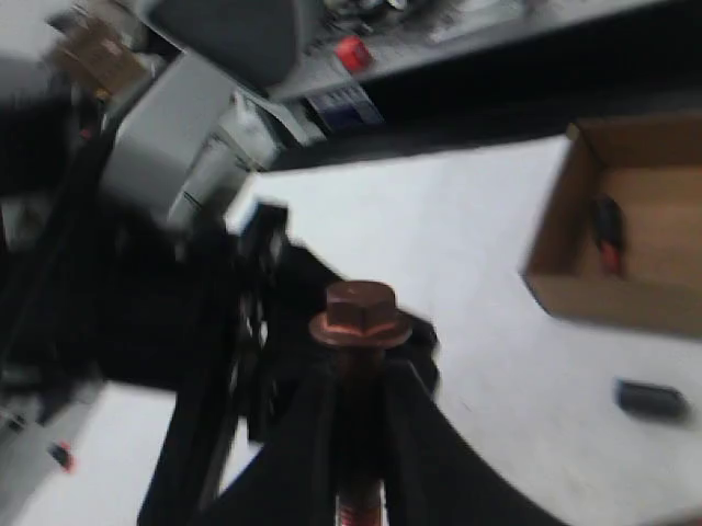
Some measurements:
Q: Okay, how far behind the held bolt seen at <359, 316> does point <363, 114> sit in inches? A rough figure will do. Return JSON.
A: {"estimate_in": 29}
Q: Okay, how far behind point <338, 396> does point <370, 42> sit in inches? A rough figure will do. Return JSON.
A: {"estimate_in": 28}
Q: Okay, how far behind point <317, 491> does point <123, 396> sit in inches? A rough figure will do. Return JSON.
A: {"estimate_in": 24}
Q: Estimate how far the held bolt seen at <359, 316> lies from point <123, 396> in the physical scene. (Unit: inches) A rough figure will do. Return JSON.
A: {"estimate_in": 26}
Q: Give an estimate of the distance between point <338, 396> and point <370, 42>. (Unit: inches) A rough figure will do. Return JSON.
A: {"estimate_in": 31}
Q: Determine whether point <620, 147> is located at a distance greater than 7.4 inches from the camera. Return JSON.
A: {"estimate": true}
